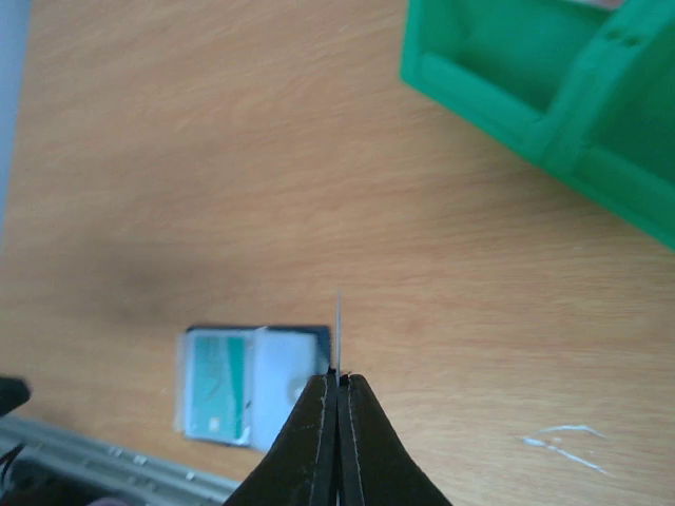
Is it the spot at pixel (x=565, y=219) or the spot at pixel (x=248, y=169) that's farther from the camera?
the spot at pixel (x=248, y=169)
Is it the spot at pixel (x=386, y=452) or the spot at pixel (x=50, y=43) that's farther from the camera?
the spot at pixel (x=50, y=43)
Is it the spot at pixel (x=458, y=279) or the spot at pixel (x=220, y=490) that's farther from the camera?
the spot at pixel (x=220, y=490)
